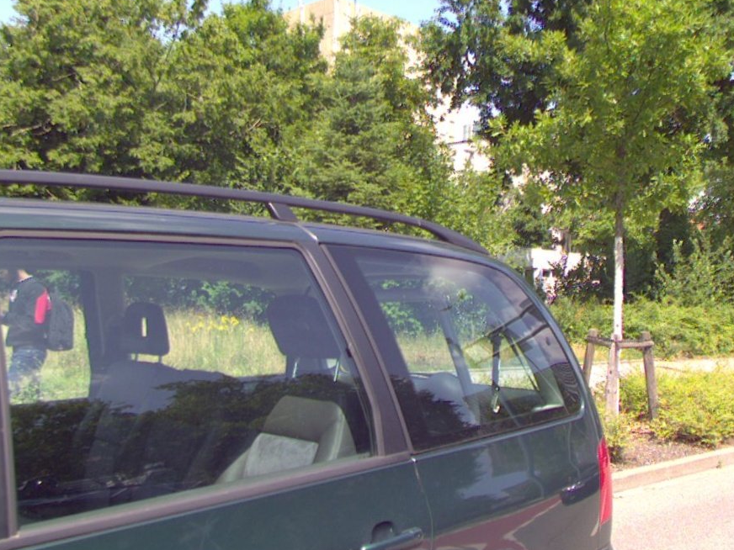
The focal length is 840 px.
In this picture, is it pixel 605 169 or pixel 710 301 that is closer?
pixel 605 169

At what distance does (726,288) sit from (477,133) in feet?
58.0

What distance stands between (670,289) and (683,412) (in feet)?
58.5

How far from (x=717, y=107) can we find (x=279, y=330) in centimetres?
2495

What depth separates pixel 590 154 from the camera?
8718 mm

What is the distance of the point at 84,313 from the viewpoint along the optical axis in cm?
162

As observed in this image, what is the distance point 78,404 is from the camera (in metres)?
3.14

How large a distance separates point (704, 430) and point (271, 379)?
21.6ft

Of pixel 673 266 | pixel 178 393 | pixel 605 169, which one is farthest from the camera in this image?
pixel 673 266

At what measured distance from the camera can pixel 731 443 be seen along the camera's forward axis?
8.91 meters

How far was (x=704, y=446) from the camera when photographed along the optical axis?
28.5ft

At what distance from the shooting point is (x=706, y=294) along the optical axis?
24.4 metres

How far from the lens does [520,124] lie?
8.72 meters

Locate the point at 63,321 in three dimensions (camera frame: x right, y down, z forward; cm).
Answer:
(-61, 9, 165)

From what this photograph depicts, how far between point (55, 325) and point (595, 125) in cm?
801

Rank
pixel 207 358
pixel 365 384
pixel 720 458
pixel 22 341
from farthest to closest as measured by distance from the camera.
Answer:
pixel 720 458
pixel 365 384
pixel 207 358
pixel 22 341

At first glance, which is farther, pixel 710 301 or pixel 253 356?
pixel 710 301

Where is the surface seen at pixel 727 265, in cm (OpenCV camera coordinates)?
(1045, -24, 2477)

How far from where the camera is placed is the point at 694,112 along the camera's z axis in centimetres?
2422

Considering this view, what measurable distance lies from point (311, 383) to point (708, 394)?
673cm

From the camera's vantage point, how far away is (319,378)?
3.69 metres

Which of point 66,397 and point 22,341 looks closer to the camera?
point 22,341

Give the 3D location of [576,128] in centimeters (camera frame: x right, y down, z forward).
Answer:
(215, -145, 881)
